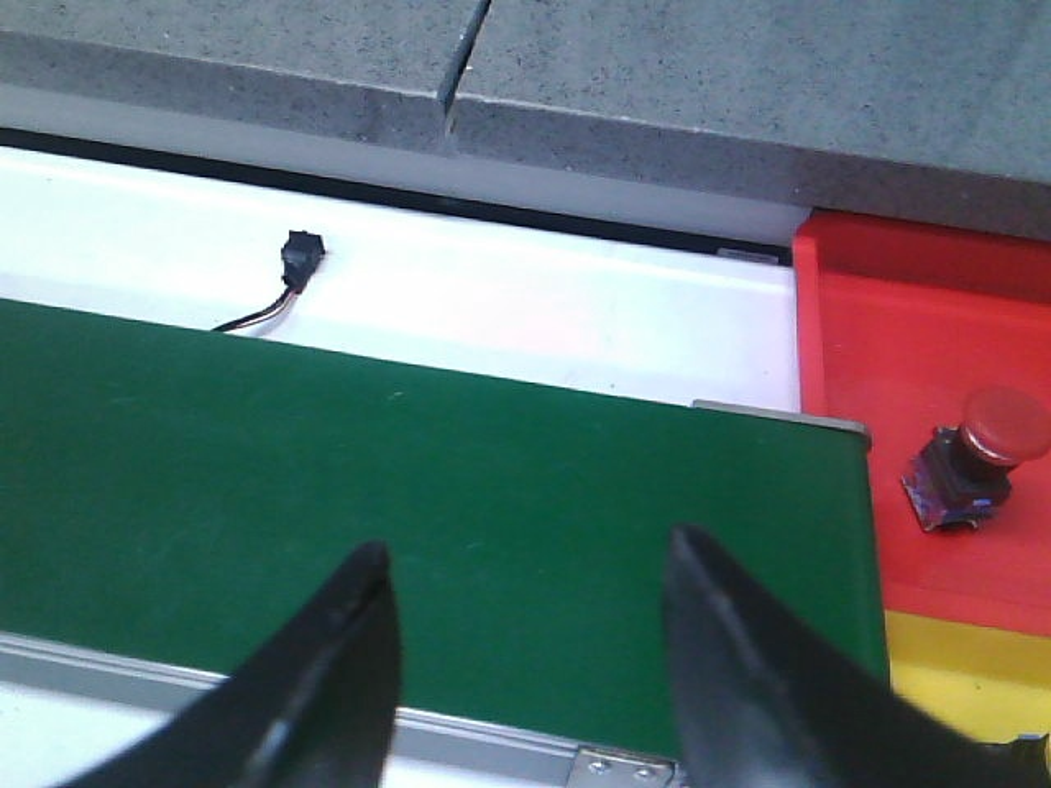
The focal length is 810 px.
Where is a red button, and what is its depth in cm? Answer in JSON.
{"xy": [1005, 426], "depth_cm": 35.3}
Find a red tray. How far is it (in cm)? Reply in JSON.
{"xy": [917, 312], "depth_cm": 49.4}
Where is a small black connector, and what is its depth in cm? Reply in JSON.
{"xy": [304, 247], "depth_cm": 49.0}
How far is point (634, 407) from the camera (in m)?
0.358
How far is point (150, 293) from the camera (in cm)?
47.9
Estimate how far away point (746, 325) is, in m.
0.483
